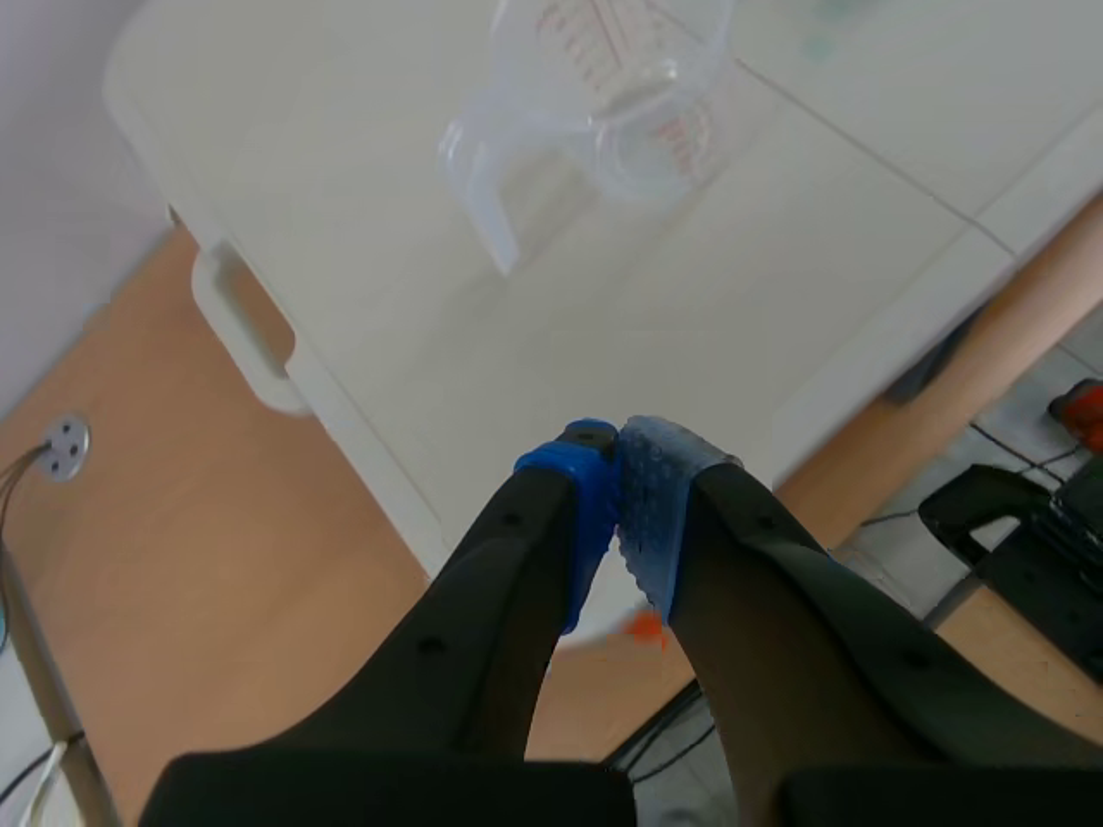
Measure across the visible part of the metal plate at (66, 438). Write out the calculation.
Real span ≈ 7.4 cm
Opposite edges: (56, 481), (73, 414)
Span in pixels = √((73 - 56)² + (481 - 414)²) = 69 px
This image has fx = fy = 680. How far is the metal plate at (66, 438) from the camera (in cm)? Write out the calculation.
Distance = focal length × real span / span in pixels = 680 × 7.4 / 69 = 72.9 cm
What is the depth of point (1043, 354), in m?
0.458
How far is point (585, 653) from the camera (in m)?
0.514
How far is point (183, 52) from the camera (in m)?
0.453
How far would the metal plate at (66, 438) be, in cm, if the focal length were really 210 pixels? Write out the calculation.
Distance = focal length × real span / span in pixels = 210 × 7.4 / 69 = 22.5 cm
